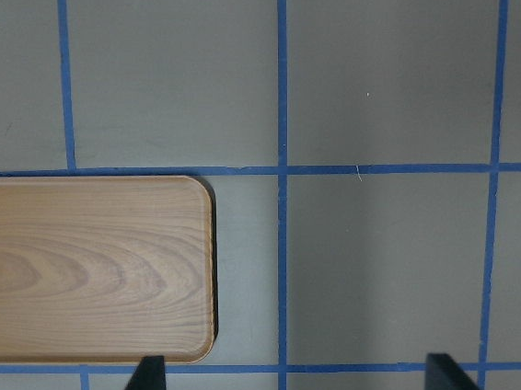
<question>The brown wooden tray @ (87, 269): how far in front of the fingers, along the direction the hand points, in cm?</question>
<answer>33.8cm</answer>
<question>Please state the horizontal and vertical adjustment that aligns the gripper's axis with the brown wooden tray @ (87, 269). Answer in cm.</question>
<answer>left 21.7cm, down 4.9cm</answer>
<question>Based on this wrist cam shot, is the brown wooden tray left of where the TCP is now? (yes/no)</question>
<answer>yes</answer>
